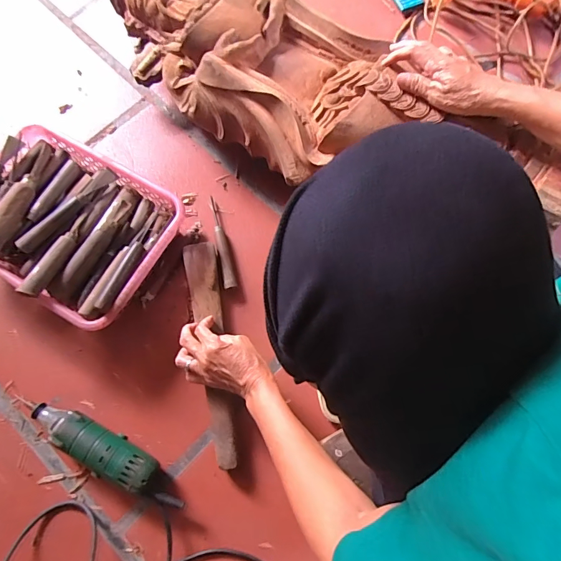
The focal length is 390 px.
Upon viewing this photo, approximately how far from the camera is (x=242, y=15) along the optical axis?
57.5cm

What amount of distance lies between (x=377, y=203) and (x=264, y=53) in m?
0.58

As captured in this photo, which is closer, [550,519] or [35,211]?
[550,519]

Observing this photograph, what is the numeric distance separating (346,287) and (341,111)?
0.46 m

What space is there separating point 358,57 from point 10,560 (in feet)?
2.82

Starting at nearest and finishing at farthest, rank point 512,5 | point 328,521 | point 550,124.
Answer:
point 328,521, point 550,124, point 512,5

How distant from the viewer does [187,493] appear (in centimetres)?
55.7

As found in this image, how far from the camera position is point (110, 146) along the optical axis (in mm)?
704

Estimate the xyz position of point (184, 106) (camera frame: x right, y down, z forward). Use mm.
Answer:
(-157, -284, 638)

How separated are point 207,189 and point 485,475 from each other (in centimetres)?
63.2

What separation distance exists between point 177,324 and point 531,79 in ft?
2.68

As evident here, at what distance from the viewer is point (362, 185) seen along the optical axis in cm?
13.4

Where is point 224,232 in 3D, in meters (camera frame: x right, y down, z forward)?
(-0.093, -0.079, 0.653)

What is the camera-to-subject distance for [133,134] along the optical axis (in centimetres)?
71.0

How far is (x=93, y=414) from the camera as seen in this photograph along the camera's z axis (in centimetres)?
57.6

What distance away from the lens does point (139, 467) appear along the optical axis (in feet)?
1.72

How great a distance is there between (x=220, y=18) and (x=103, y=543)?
763mm

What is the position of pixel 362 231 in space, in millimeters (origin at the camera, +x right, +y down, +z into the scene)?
(28, -17, 135)

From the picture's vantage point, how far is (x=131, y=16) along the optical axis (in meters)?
0.68

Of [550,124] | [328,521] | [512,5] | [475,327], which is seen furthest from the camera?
[512,5]

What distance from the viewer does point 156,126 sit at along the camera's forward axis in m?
0.71

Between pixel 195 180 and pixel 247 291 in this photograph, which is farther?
pixel 195 180
